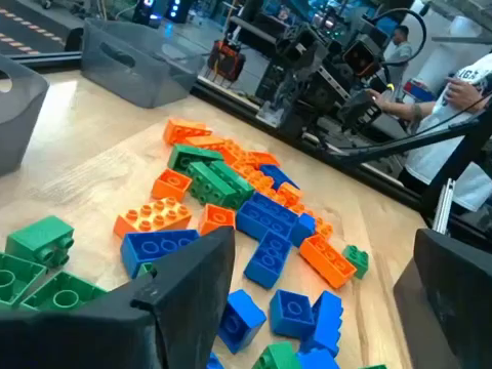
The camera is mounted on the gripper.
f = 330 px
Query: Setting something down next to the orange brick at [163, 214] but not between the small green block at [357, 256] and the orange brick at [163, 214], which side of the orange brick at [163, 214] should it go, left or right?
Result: left
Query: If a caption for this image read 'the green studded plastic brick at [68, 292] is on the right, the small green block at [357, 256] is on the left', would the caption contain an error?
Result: yes
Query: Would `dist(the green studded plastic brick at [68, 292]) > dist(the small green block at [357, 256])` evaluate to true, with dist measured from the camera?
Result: no
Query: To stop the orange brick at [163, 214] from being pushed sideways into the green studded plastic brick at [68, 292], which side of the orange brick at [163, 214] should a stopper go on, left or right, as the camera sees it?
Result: left
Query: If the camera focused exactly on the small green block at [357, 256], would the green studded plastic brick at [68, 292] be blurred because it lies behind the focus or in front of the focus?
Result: in front of the focus
